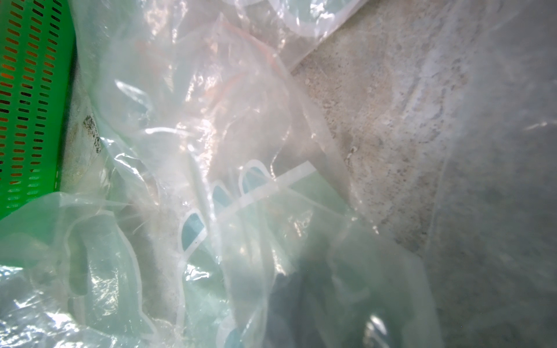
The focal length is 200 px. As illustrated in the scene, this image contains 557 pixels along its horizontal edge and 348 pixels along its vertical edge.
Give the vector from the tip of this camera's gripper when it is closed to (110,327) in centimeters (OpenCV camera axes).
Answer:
(-13.2, 5.9, 5.3)

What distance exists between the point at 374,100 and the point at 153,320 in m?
0.193

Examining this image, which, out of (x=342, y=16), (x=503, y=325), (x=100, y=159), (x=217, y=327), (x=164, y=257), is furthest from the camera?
(x=100, y=159)

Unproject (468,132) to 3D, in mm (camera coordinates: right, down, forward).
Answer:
(69, -14, 73)

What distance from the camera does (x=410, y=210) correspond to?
8.0 centimetres

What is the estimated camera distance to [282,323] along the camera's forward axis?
8.3 cm

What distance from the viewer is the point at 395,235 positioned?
0.082 m

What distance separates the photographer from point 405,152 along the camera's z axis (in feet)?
0.268

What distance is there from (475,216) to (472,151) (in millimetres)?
22

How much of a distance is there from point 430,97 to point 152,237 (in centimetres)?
18.6

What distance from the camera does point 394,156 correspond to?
8.3cm

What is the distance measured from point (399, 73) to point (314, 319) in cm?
9.6

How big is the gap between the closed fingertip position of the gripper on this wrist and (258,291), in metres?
0.017

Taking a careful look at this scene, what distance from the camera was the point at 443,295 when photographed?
75 mm

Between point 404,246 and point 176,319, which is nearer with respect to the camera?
point 404,246

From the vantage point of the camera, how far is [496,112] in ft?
0.229

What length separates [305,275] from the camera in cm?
9.1

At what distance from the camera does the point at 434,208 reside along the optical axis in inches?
3.02

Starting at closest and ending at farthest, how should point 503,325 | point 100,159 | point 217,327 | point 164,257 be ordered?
point 503,325 < point 217,327 < point 164,257 < point 100,159

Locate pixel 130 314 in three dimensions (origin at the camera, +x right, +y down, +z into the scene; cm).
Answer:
(-11.4, 9.8, 14.5)

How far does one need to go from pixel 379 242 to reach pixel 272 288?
0.052 metres

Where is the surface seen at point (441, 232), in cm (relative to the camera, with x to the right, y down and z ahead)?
(6.1, 2.2, 7.5)

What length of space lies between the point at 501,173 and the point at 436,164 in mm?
19

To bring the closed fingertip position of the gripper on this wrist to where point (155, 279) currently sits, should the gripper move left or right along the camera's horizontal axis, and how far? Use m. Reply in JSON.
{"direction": "left", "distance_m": 0.094}

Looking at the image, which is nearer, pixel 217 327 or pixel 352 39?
pixel 352 39

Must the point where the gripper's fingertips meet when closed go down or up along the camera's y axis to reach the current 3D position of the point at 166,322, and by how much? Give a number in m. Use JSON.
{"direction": "down", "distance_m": 0.047}

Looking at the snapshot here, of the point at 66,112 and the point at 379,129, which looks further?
the point at 66,112
